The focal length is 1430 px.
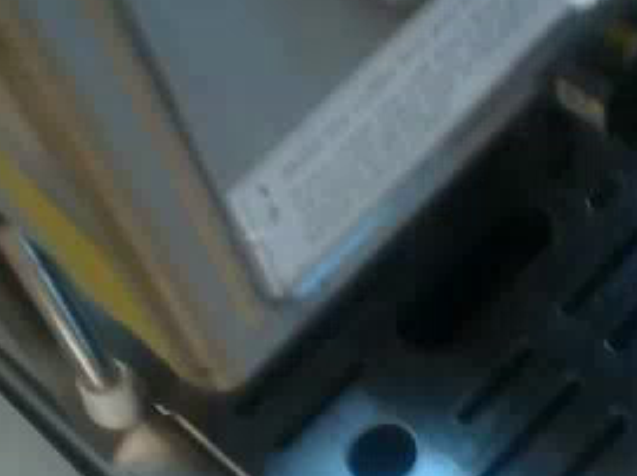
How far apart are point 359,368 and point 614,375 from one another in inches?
2.67

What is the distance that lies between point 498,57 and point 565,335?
197 millimetres

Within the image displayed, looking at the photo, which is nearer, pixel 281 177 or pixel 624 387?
pixel 281 177

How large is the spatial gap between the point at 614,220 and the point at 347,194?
22.5 centimetres

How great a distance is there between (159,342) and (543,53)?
6.7cm

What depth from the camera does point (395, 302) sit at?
1.292ft

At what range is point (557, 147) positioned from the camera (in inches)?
16.17

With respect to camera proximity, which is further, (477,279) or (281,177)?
(477,279)

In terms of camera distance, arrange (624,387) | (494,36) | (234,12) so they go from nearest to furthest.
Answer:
1. (234,12)
2. (494,36)
3. (624,387)

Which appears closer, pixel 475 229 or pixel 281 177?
pixel 281 177

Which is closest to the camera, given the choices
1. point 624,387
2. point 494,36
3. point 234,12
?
point 234,12

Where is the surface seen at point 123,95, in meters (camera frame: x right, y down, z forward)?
(-0.020, -0.014, 0.147)

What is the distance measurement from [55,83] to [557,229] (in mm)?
271

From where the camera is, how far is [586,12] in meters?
0.204

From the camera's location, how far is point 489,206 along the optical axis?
40.5cm

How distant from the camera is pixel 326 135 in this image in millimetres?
173

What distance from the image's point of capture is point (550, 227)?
15.65 inches

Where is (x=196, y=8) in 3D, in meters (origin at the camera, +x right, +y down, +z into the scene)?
(-0.012, -0.023, 0.145)

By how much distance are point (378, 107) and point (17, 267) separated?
16.3cm

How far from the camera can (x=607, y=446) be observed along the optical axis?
35.9cm

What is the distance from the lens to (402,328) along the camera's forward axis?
39.0 cm

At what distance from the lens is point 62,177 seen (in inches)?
6.38

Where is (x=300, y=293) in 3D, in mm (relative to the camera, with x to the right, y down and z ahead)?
(-2, 7, 189)
